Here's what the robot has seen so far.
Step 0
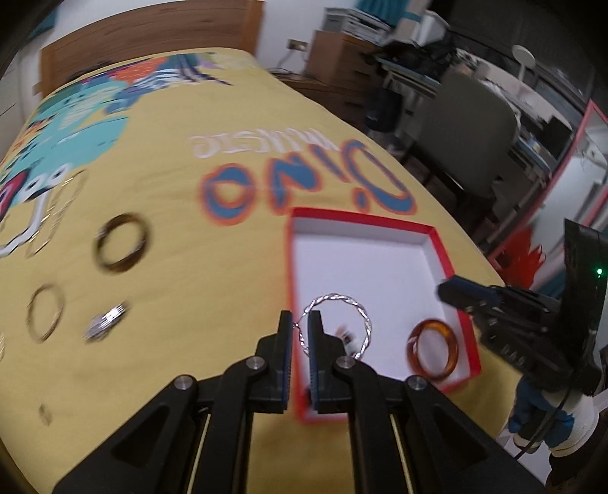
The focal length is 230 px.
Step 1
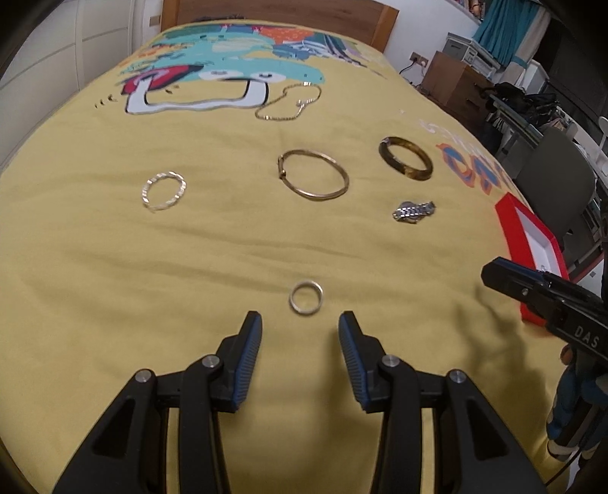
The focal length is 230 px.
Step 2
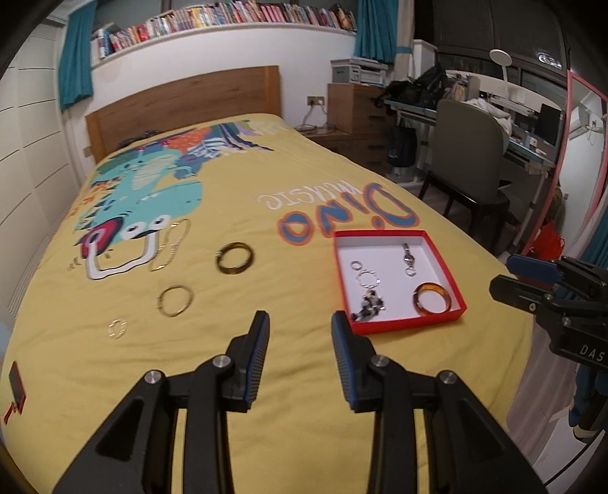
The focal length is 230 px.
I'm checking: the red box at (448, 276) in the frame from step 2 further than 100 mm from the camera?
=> Yes.
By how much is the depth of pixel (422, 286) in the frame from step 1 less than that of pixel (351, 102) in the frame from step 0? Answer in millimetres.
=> 1264 mm.
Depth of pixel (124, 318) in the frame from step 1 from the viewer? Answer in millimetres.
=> Roughly 110 mm.
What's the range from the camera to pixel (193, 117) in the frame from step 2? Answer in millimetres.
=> Roughly 1367 mm.
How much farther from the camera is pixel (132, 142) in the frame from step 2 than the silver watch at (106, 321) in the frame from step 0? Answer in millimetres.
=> 1037 mm.
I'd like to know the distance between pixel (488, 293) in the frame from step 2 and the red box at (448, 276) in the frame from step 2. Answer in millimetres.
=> Roughly 115 mm.
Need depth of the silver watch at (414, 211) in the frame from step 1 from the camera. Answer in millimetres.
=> Roughly 206 mm.
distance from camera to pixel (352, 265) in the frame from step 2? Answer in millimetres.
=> Roughly 426 mm.
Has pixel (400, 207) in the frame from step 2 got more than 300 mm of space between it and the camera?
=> Yes.
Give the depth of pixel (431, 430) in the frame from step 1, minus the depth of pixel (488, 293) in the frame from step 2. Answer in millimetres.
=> -248 mm.
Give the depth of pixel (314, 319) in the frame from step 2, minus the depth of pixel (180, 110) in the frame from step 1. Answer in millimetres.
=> 112 mm.
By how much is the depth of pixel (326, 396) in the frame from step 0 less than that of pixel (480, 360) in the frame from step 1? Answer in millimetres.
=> 71 mm.
